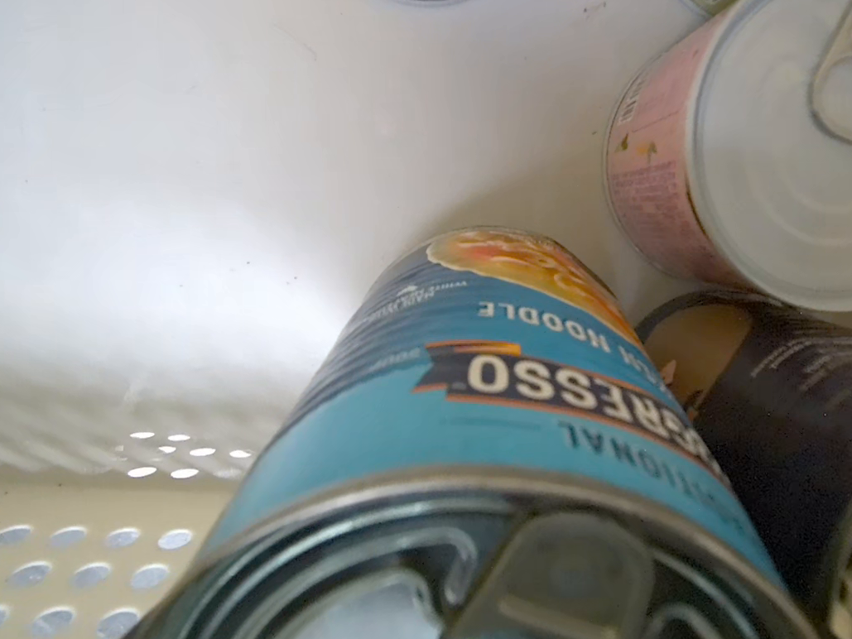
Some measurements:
Input: In the wrist cam, what up/down offset separates the end effector's pointing axis from the Progresso soup can @ 478,394?
Output: 4.3 centimeters up.
